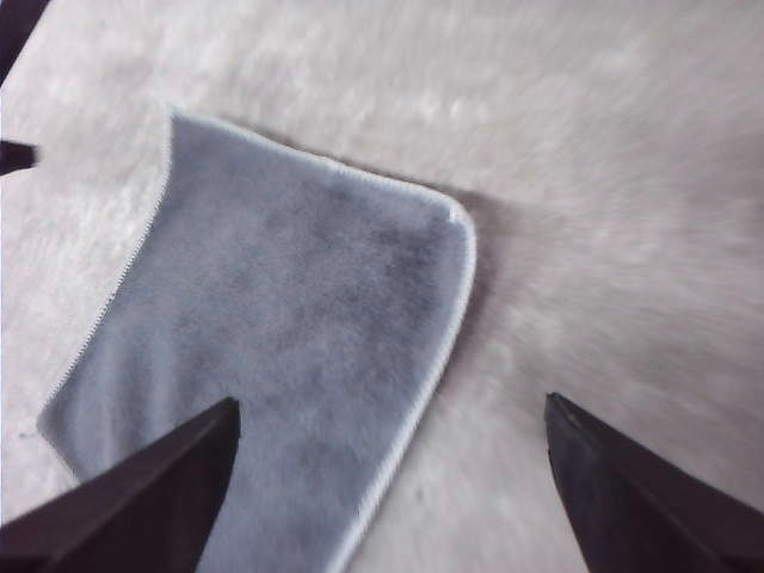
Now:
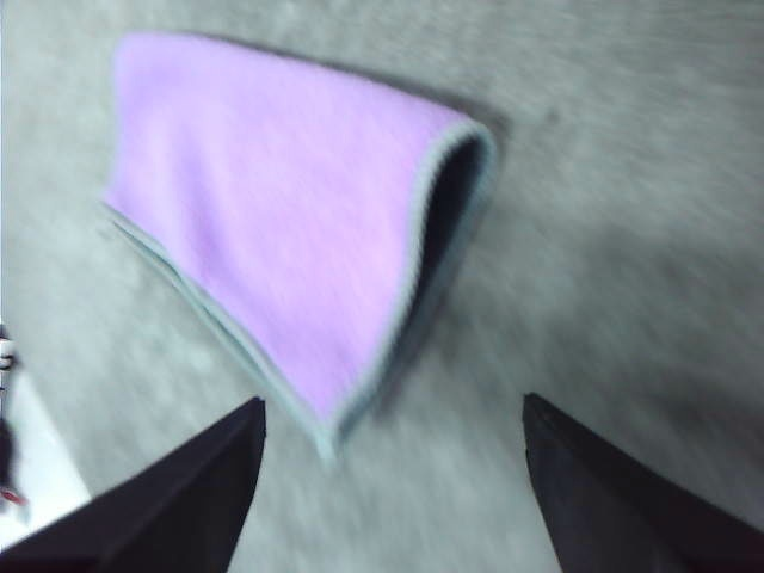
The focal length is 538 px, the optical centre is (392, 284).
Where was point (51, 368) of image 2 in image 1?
out of view
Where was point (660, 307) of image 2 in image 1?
out of view
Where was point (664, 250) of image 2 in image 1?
out of view
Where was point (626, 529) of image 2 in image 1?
on the gripper
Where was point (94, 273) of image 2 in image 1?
[6, 460]
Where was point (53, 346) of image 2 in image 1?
out of view
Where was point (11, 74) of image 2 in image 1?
out of view
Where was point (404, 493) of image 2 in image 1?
out of view
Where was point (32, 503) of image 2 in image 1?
out of view
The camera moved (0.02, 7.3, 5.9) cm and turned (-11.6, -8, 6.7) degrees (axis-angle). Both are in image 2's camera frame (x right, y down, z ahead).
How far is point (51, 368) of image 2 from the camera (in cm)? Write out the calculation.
In image 1: out of view, so can't triangulate
Depth ≈ 39.6 cm
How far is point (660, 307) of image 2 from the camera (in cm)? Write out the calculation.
In image 1: out of view, so can't triangulate
Depth ≈ 12.3 cm
